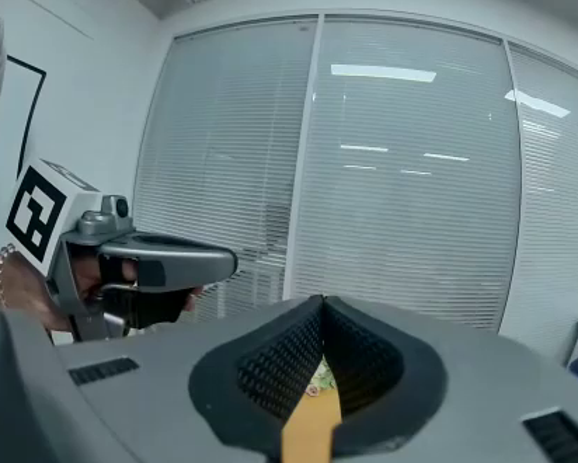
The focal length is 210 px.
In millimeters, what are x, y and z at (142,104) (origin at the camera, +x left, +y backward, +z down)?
(1142, -1264, -884)

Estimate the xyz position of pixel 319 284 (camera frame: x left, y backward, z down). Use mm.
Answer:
(-140, -1014, 255)

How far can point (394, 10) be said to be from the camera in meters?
0.723

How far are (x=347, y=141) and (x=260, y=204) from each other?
54.1 centimetres

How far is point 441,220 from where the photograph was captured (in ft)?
2.726

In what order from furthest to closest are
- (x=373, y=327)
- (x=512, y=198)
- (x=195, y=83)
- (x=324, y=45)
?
(x=195, y=83) > (x=324, y=45) > (x=512, y=198) > (x=373, y=327)

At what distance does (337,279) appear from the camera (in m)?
0.989

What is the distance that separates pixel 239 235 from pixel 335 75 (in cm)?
100.1

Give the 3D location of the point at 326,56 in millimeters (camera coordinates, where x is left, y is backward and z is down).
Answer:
(-181, -899, -954)

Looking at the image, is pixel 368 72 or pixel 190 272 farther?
pixel 368 72

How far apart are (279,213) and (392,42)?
1161mm

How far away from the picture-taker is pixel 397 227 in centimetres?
89.3

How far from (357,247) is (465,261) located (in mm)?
534

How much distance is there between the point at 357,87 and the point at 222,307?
4.547 ft

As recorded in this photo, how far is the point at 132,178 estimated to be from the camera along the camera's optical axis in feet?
4.335

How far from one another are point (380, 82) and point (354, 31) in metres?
0.398

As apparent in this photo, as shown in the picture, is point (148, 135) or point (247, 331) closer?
point (247, 331)

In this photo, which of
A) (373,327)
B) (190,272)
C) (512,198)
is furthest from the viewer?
(512,198)

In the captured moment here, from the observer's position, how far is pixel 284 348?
8.1 cm

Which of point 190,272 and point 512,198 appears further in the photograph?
point 512,198

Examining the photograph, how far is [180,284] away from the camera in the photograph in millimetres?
146

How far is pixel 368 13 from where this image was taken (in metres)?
0.767

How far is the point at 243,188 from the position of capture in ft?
3.594
